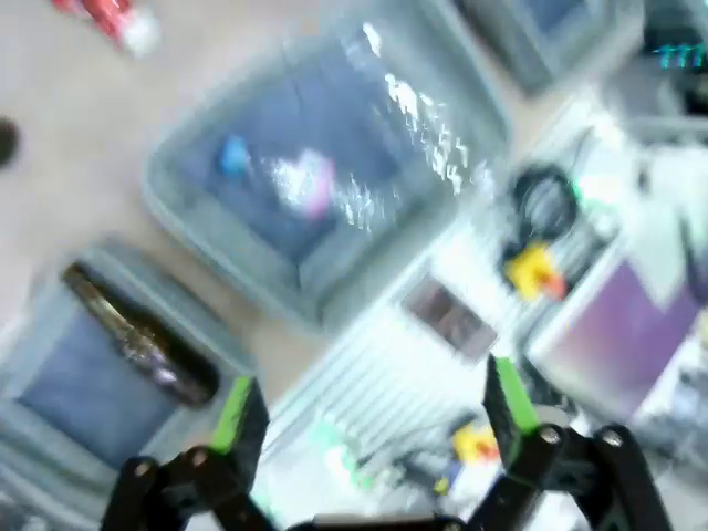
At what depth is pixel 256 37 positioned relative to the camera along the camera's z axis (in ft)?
1.09

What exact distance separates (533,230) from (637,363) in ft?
1.45

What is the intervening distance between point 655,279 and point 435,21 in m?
0.80

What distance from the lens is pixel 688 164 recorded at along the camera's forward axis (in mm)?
458

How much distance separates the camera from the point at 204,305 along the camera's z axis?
0.38m

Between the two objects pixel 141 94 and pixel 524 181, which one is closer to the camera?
pixel 141 94

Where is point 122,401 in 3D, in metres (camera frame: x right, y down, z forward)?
(-0.255, 0.142, 0.375)

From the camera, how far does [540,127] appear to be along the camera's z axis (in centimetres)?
46.9

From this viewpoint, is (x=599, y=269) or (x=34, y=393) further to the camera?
(x=599, y=269)

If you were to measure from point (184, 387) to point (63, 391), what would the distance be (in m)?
0.16

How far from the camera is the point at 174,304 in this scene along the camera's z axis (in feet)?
1.03

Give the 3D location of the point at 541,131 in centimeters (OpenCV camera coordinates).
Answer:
(24.7, -18.6, 47.0)

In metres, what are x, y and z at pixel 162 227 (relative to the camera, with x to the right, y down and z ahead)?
(-0.183, -0.042, 0.352)

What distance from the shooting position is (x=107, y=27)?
24.9 centimetres

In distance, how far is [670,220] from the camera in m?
0.74

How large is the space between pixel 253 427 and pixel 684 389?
127.7 cm

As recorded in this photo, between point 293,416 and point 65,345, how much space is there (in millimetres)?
377

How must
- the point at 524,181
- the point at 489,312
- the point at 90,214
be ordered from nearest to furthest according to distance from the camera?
1. the point at 90,214
2. the point at 524,181
3. the point at 489,312

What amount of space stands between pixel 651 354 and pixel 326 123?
879 mm

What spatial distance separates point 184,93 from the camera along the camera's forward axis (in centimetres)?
32.5

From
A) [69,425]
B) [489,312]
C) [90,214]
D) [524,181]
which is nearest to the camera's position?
[90,214]

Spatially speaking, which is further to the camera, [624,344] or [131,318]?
[624,344]

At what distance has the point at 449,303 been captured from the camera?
0.60 m
